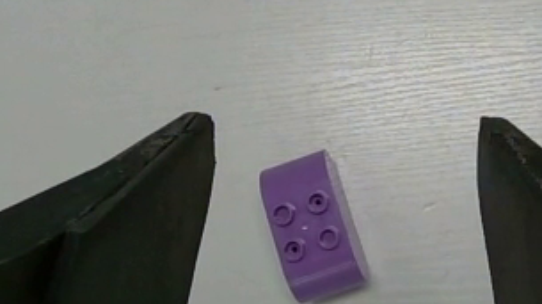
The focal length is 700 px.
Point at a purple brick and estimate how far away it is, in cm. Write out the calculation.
Position in the image: (302, 198)
Edge pixels: (291, 162), (333, 294)
Size in the image = sqrt((333 - 291)^2 + (294 - 162)^2) = 139 px
Real size: about 6.0 cm
Depth = focal length * real size / size in the image = 700 * 6.0 / 139 = 30.2 cm
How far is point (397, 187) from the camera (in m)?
0.341
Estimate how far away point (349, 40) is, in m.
0.361
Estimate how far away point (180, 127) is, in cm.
13.5
